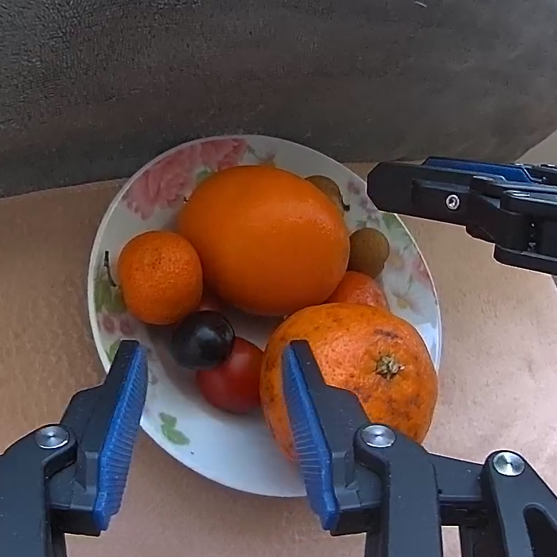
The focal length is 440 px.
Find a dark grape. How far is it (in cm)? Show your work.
Location: (201, 337)
Edges: (177, 362), (227, 321)
Size in pixels = √((227 − 177)² + (362 − 321)²) = 65 px
True size ≈ 2.5 cm
Distance from the camera = focal length × true size ÷ size in pixels = 440 × 2.5 ÷ 65 = 16.9 cm
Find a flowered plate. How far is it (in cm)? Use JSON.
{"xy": [225, 463], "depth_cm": 15.3}
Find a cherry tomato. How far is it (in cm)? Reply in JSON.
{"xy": [231, 383], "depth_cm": 17.1}
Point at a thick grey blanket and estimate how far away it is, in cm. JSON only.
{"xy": [79, 11], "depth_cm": 11.2}
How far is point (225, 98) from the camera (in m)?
0.186
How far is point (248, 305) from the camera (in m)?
0.185
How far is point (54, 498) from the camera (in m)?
0.062
